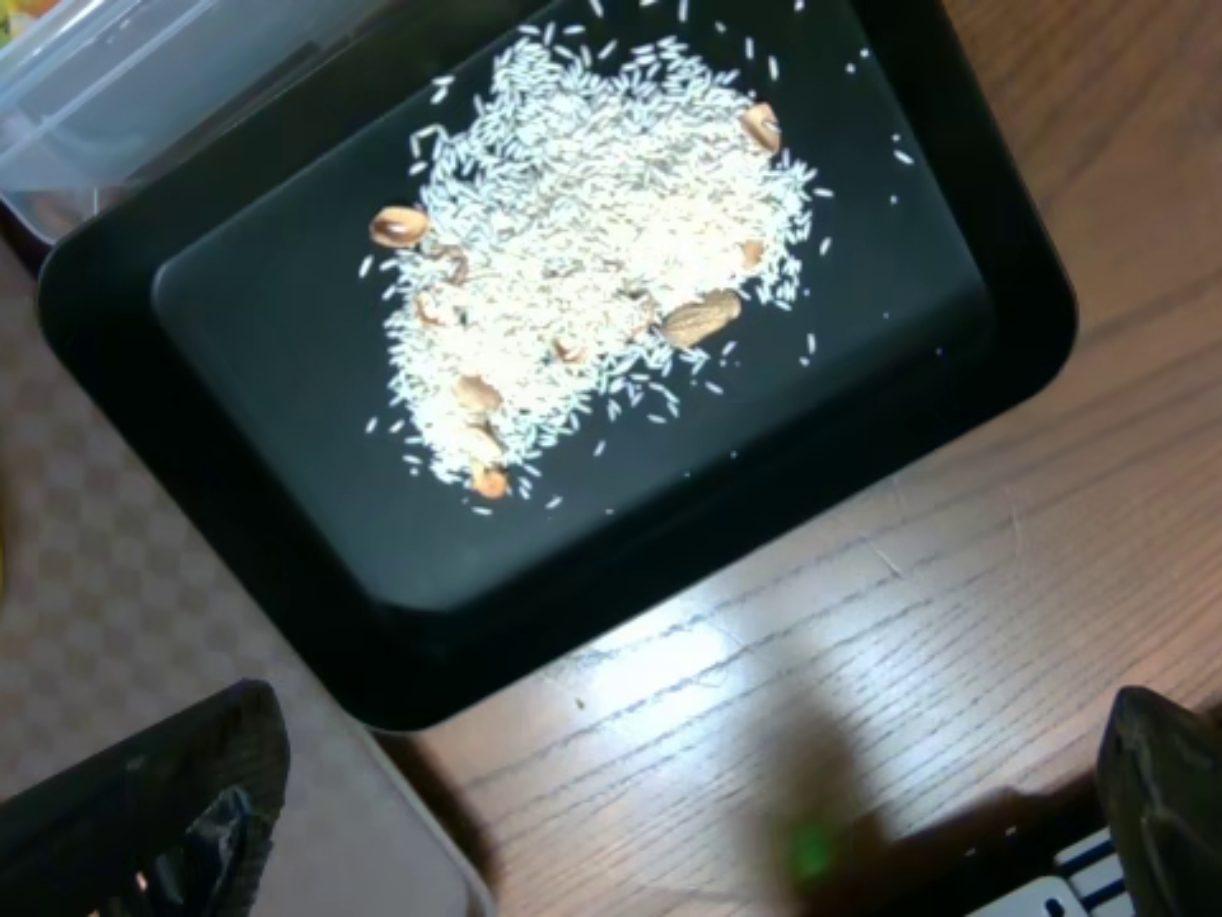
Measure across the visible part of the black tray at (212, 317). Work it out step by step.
Actual span ≈ 27.4 cm
Edges: (181, 500), (965, 67)
Span in the image = √((965 − 181)² + (500 − 67)²) = 896 px
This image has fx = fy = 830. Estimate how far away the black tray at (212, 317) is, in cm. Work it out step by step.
Depth = focal length × actual span ÷ span in the image = 830 × 27.4 ÷ 896 = 25.4 cm
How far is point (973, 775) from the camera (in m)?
0.343
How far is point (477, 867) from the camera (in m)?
0.348
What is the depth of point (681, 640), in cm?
32.2
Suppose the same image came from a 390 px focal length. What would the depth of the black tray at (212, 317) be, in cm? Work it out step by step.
Depth = focal length × actual span ÷ span in the image = 390 × 27.4 ÷ 896 = 11.9 cm
